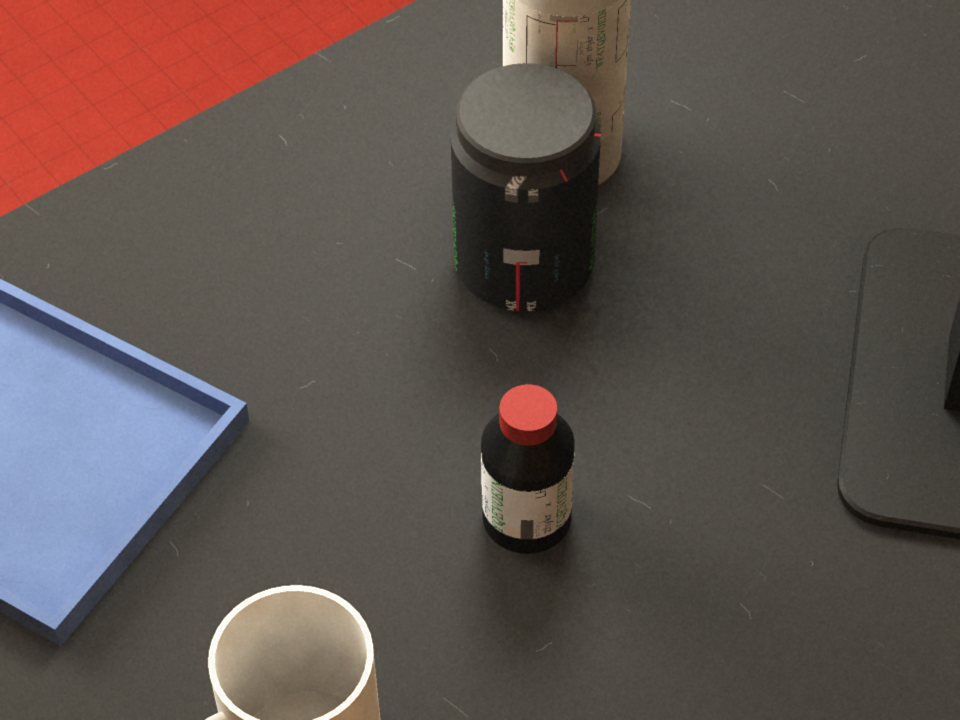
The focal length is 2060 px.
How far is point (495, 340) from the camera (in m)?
1.23
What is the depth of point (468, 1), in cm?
141.8
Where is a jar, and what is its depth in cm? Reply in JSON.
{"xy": [525, 186], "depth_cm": 115.5}
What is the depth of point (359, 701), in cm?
97.6
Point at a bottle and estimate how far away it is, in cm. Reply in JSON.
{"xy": [527, 472], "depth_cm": 108.3}
